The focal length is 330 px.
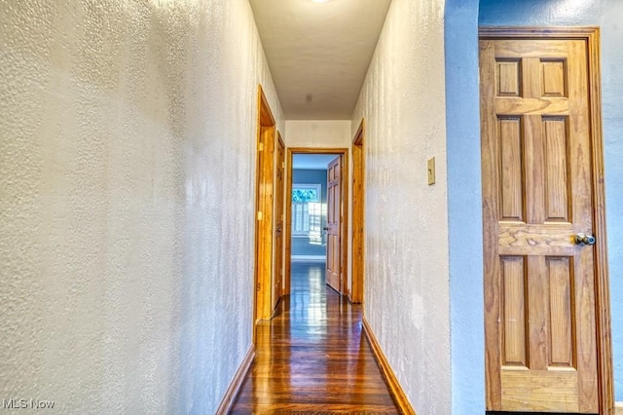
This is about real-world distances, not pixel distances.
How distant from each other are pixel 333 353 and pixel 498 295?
1.38m

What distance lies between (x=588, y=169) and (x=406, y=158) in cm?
90

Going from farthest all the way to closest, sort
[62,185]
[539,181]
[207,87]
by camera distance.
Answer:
1. [539,181]
2. [207,87]
3. [62,185]

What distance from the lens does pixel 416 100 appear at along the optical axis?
64.6 inches

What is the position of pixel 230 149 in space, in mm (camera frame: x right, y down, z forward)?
(-433, -308, 1752)

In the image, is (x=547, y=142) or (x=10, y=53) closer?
(x=10, y=53)

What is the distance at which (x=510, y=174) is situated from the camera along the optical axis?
1.67 meters

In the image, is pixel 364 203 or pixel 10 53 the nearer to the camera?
pixel 10 53

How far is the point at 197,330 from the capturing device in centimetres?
127

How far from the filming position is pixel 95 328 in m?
0.67

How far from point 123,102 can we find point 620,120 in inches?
89.4

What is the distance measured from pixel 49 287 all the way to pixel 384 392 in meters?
1.89

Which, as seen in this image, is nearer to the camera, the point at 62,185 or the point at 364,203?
the point at 62,185

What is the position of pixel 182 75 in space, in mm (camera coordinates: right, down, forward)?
(-436, -446, 1112)

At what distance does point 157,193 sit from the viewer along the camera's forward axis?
0.93 metres

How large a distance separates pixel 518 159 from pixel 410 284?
84cm

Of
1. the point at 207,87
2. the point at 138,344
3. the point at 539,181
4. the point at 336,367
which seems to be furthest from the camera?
the point at 336,367

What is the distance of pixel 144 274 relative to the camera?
2.85 ft

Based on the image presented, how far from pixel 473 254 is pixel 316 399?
4.01 ft

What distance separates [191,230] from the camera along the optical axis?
1.20 meters

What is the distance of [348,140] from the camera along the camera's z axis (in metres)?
4.48

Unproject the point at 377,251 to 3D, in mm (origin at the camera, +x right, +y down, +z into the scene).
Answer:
(523, 353, 2619)

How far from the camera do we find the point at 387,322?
2180 mm
